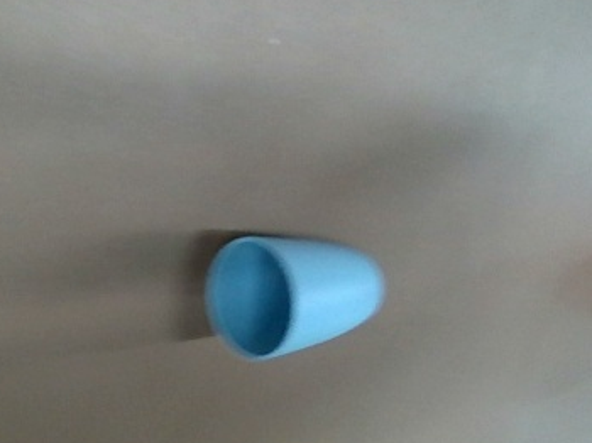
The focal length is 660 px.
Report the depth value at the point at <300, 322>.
388 millimetres
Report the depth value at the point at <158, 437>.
440 millimetres
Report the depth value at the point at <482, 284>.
665 millimetres
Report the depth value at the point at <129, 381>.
411 millimetres
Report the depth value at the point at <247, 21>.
398 millimetres
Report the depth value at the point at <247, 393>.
488 millimetres
